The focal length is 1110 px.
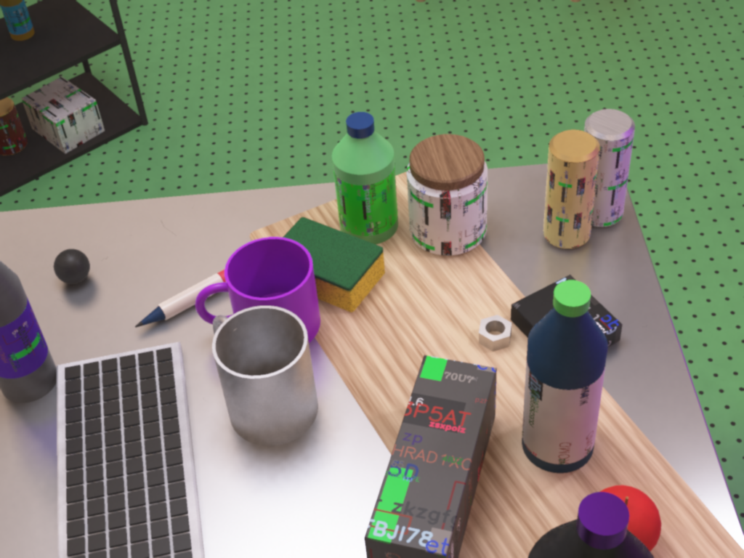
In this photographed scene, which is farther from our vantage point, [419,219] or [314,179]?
[314,179]

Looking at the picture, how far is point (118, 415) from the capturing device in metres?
1.109

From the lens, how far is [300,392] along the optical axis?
1.059m

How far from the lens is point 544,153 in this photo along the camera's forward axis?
233.6 centimetres

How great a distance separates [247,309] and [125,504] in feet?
0.706

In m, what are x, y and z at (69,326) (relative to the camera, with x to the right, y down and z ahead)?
(-0.331, 0.052, 1.221)

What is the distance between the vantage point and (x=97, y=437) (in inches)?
43.01

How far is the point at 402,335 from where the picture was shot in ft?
3.876

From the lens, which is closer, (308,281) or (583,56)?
(308,281)

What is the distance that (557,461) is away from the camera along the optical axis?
1.036 meters

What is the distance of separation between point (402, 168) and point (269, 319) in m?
1.282

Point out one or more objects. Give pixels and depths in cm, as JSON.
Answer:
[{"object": "box", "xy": [434, 463], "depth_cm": 97.6}]

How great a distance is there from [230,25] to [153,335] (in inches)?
66.55

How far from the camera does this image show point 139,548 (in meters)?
1.002

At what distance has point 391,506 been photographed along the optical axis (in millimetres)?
948

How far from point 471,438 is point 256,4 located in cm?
203.1

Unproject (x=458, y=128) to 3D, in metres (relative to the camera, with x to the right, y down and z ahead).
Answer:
(0.186, -0.324, 2.411)

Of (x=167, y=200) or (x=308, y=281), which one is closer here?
(x=308, y=281)
